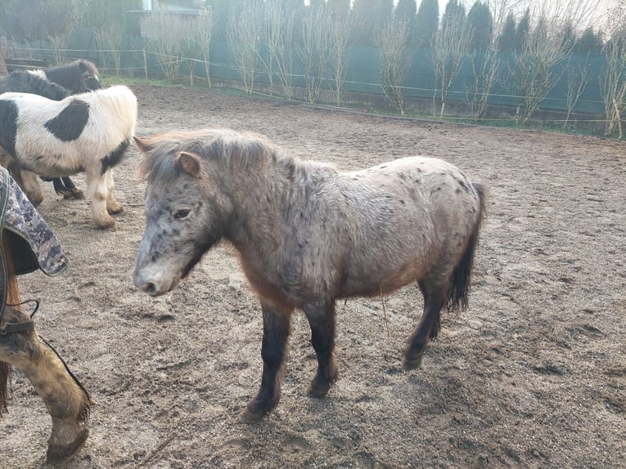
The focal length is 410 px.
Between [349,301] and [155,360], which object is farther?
[349,301]

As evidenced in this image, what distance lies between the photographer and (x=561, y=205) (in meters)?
5.80

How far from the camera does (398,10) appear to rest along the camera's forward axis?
52.6 feet

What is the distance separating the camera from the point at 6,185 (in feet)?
5.30

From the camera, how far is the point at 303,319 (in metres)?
3.42

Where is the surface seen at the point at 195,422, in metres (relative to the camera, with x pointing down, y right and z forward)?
(1.10, -0.68, 2.38)

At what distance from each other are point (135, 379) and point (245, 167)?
5.51ft

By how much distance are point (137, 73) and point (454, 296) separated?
64.7 feet

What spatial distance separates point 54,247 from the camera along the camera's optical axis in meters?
1.88

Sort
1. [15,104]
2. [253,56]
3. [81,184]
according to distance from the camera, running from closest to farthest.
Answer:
[15,104] < [81,184] < [253,56]

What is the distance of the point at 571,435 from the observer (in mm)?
2349

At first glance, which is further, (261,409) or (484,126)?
(484,126)

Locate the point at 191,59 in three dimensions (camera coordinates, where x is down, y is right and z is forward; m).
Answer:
(-7.32, -5.05, 17.01)

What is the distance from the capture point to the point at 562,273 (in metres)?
4.07

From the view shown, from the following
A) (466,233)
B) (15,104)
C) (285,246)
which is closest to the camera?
(285,246)

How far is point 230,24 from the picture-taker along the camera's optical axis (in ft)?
57.0

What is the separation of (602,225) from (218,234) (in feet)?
17.0

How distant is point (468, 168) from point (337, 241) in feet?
19.7

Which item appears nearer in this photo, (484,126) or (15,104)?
(15,104)

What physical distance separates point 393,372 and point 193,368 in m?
1.38

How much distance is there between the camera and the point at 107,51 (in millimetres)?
19115

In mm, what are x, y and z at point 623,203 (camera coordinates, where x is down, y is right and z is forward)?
(-456, 4488, 5907)

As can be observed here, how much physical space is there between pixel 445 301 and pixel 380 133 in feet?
25.3
